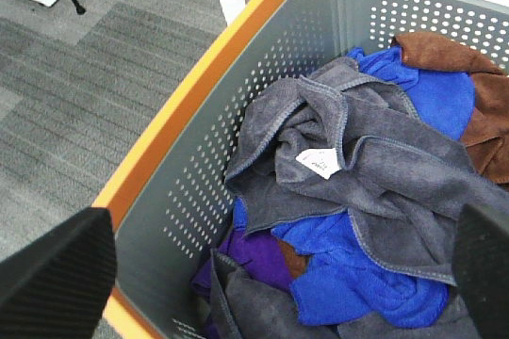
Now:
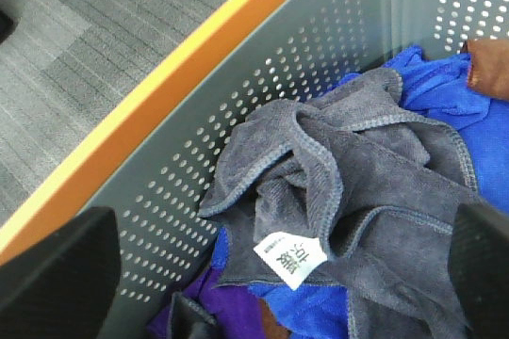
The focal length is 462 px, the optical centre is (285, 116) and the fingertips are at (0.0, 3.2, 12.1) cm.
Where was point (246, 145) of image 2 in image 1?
[265, 110]
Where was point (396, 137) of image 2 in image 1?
[364, 94]
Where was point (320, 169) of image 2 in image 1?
[330, 100]
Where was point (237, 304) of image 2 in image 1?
[261, 252]
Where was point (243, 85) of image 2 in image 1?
[245, 82]
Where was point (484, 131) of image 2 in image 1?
[419, 91]
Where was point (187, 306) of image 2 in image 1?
[221, 260]
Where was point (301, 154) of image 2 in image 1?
[314, 96]
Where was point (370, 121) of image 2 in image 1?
[347, 83]
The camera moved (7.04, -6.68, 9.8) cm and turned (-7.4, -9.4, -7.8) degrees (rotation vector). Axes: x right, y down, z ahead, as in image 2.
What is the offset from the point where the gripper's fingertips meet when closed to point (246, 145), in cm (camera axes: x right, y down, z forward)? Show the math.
Match in image 1: (265, 110)
Lens distortion: small
With the camera's turn undone = (265, 110) rotated by (7.4, 9.4, 7.8) degrees = (346, 52)
Disparity in x = 346 - 246 = 100 px
Pixels from centre = 346 - 285 = 61 px
Depth = (focal length * move right - pixels from centre * move ahead) / disparity = (462 * 7.04 - 61 * 9.8) / 100 = (3252.48 - 597.8) / 100 = 2654.68 / 100 = 26.5 cm
Right of the camera = (x - centre x) * depth / focal length = (246 - 285) * 26.5 / 462 = -2.2 cm
Down from the camera = (y - centre y) * depth / focal length = (145 - 116) * 26.5 / 462 = 1.7 cm
Offset = (right, down, depth) - fingertips = (-2.2, 1.7, 26.5) - (0.0, 3.2, 12.1) = (-2.2, -1.5, 14.4) cm
Would closing now pinch that exact spot? no
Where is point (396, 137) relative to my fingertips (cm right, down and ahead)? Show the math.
Match in image 1: (364, 94)
Lens distortion: small
With the camera's turn undone = (364, 94) rotated by (7.4, 9.4, 7.8) degrees = (453, 48)
Disparity in y = 48 - 137 = -89 px
Pixels from centre = 48 - 116 = -68 px
Depth = (focal length * move down - pixels from centre * move ahead) / disparity = (462 * (-6.68) - (-68) * 9.8) / (-89) = (-3086.16 - (-666.4)) / (-89) = -2419.76 / (-89) = 27.2 cm
Right of the camera = (x - centre x) * depth / focal length = (396 - 285) * 27.2 / 462 = 6.5 cm
Down from the camera = (y - centre y) * depth / focal length = (137 - 116) * 27.2 / 462 = 1.2 cm
Offset = (right, down, depth) - fingertips = (6.5, 1.2, 27.2) - (0.0, 3.2, 12.1) = (6.5, -2.0, 15.1) cm
Would closing now pinch that exact spot? no
